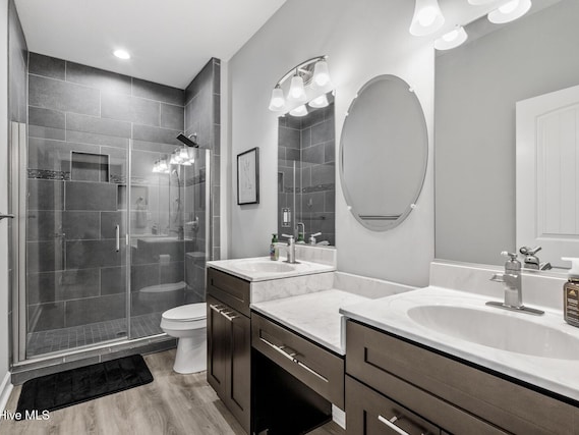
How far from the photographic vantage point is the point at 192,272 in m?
3.20

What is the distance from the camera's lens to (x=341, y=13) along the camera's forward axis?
179 centimetres

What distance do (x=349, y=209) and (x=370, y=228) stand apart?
0.58 feet

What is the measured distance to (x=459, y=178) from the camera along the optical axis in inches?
50.1

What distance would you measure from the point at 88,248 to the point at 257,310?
91.1 inches

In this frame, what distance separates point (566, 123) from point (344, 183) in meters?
0.95

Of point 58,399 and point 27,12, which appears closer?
point 58,399

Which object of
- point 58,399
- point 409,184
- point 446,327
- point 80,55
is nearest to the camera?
point 446,327

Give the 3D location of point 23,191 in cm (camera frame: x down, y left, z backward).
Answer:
(-20, 203, -234)

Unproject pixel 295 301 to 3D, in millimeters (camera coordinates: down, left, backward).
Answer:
(417, -29, -1568)

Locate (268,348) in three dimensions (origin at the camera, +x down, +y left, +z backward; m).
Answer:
(0.58, 0.10, -1.38)

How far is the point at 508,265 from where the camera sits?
3.41 ft

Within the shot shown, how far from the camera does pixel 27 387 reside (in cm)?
210

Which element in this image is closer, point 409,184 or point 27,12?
point 409,184

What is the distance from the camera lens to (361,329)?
3.08 feet

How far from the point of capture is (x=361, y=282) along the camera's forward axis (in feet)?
5.35

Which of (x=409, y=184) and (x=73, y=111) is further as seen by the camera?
(x=73, y=111)

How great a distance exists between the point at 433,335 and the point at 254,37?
2.68 m

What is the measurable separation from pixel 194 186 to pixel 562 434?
10.0 feet

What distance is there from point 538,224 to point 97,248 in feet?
10.8

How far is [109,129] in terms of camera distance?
10.6ft

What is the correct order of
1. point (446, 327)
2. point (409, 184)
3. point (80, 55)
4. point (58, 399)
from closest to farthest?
point (446, 327), point (409, 184), point (58, 399), point (80, 55)

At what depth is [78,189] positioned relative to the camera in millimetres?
2877
